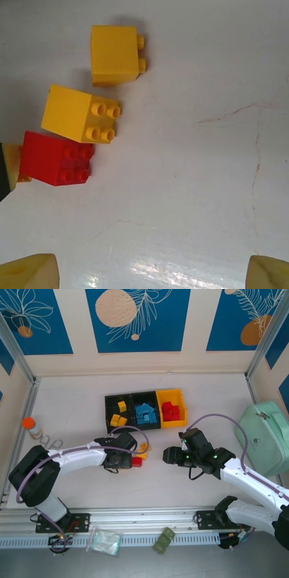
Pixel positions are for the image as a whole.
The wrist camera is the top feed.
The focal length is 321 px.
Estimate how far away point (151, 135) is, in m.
0.21
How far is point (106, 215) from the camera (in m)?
0.23
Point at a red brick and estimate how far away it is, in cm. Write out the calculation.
Pixel: (57, 159)
Edge pixels: (21, 154), (90, 168)
Size in the image = √((90 − 21)² + (168 − 154)²) = 70 px
Actual size ≈ 5.0 cm
Distance from the camera = focal length × actual size / size in the image = 321 × 5.0 / 70 = 22.9 cm
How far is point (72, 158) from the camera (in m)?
0.22
